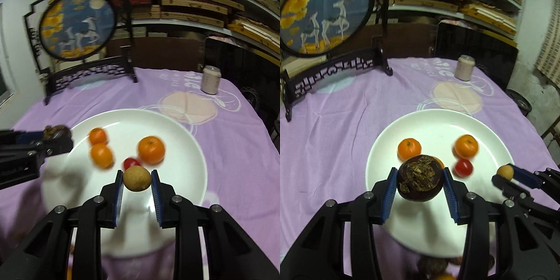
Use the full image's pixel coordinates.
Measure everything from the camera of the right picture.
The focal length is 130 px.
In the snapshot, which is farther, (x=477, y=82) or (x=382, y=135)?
(x=477, y=82)

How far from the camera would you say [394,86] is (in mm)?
362

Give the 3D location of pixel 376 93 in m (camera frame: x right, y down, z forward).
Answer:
(-0.117, -0.127, 0.332)

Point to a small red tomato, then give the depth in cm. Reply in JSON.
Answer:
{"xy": [463, 168], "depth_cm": 19.5}

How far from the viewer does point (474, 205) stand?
0.06 m

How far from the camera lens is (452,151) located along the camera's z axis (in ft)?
0.79

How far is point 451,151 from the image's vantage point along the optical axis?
240 mm

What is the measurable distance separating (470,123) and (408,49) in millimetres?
972

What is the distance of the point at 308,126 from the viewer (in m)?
0.23

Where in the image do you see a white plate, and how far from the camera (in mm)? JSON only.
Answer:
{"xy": [495, 138], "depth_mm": 239}

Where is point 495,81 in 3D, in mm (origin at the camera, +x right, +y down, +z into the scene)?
(831, -638, 1184)

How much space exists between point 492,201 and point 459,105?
0.25 meters

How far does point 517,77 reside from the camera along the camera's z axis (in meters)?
1.14

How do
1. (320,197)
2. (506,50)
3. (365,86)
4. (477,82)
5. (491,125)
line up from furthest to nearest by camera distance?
(506,50)
(477,82)
(365,86)
(491,125)
(320,197)

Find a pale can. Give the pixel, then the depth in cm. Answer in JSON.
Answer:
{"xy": [465, 67], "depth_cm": 39.7}

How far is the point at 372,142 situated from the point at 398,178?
147 mm

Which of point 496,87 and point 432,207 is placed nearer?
point 432,207

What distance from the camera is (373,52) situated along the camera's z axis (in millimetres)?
368

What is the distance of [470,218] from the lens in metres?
0.06

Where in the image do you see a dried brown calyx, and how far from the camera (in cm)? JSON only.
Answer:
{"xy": [420, 177], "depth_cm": 10.0}

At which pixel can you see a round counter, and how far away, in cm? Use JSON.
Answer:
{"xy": [318, 151], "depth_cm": 20.4}

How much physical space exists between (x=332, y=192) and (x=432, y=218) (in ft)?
0.53
